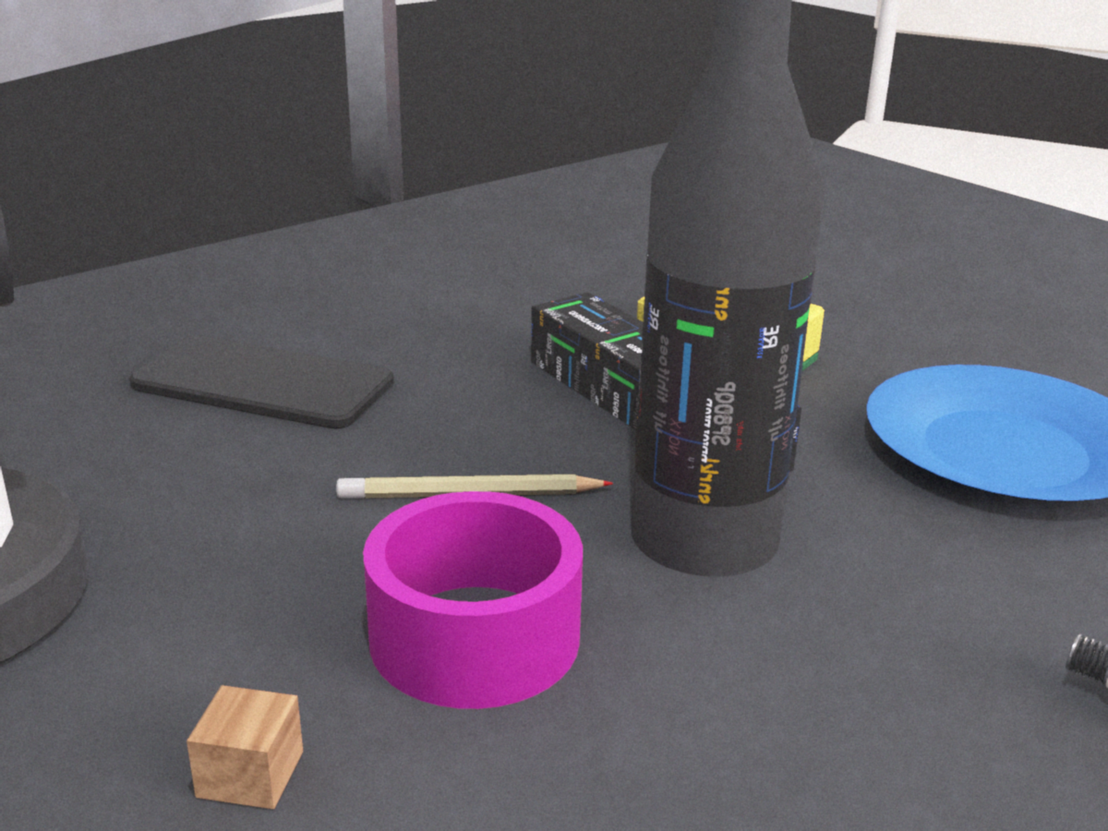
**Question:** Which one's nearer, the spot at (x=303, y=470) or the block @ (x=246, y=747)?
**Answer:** The block @ (x=246, y=747)

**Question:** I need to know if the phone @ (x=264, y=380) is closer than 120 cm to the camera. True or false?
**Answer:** True

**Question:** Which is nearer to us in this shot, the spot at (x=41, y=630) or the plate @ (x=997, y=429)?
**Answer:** The spot at (x=41, y=630)

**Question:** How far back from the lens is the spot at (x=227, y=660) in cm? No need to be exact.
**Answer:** 53 cm

